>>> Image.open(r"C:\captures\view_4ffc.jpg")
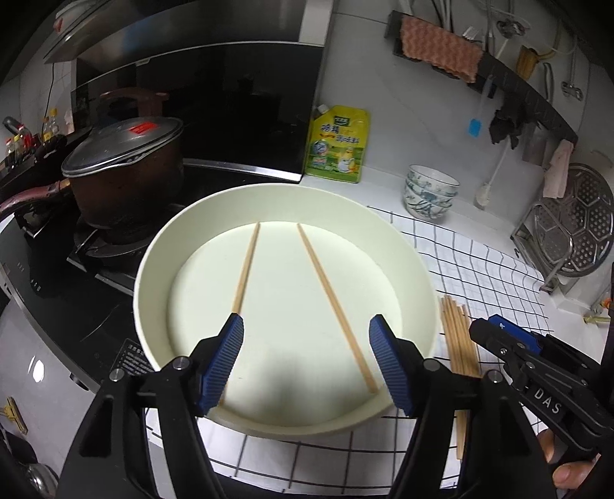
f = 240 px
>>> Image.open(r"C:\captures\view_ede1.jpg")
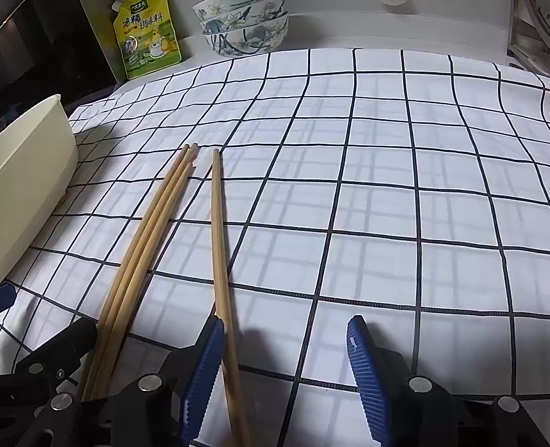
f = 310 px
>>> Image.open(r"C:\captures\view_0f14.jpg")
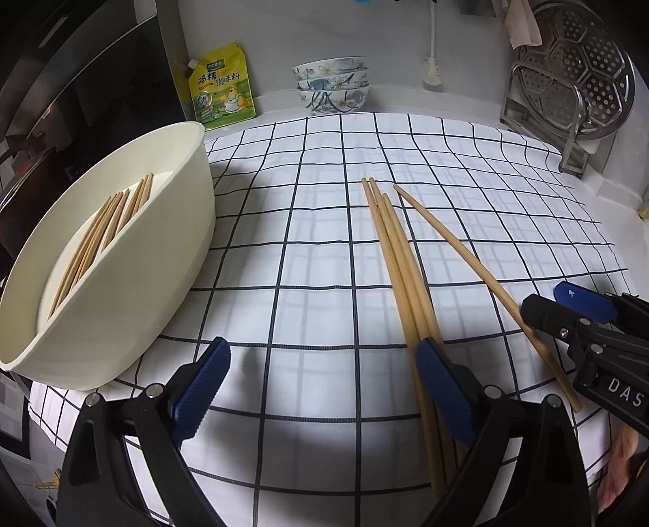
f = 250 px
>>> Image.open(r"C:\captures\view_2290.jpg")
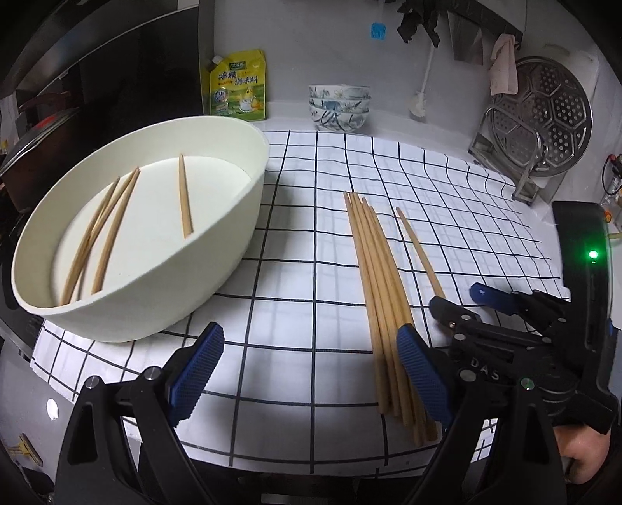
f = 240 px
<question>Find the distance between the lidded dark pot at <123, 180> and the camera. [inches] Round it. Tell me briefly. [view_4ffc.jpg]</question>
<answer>Estimated at 8 inches.</answer>
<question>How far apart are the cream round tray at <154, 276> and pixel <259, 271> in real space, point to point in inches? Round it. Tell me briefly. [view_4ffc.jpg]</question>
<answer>Best guess: 5 inches.</answer>
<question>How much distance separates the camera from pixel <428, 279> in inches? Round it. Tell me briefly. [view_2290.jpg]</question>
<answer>About 8 inches.</answer>
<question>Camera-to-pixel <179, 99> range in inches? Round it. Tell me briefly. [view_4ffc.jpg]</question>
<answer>16 inches from the camera.</answer>
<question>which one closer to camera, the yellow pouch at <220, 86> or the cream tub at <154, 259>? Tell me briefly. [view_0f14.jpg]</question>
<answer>The cream tub, by the look of it.</answer>
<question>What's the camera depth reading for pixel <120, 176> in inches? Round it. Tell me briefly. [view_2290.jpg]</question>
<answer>Somewhere near 10 inches.</answer>
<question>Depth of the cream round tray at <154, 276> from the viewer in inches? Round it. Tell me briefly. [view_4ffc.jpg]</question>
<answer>Depth: 8 inches.</answer>
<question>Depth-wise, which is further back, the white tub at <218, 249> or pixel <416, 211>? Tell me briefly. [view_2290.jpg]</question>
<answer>Looks like pixel <416, 211>.</answer>
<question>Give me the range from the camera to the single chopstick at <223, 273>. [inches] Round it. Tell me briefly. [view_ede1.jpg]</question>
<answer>Estimated at 6 inches.</answer>
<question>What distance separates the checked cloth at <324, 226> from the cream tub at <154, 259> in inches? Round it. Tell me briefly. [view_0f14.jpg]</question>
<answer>Somewhere around 5 inches.</answer>
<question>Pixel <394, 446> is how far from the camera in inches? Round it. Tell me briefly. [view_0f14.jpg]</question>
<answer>4 inches or so.</answer>
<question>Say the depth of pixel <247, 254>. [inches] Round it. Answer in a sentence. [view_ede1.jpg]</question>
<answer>It's 6 inches away.</answer>
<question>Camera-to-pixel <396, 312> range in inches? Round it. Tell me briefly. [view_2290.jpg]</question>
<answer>About 7 inches from the camera.</answer>
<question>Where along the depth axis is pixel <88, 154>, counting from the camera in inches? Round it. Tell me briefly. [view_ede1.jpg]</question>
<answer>Estimated at 12 inches.</answer>
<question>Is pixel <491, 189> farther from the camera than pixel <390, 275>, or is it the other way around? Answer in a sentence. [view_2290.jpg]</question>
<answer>The farther one is pixel <491, 189>.</answer>
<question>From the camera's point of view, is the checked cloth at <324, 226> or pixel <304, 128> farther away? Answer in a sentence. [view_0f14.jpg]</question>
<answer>That would be pixel <304, 128>.</answer>
